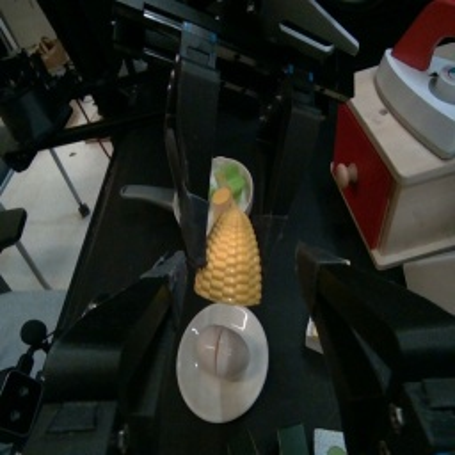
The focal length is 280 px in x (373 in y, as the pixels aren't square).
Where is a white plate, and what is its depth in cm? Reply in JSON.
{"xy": [212, 399], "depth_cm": 27.3}
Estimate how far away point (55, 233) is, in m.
1.558
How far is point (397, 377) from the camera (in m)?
0.074
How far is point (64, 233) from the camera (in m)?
1.546
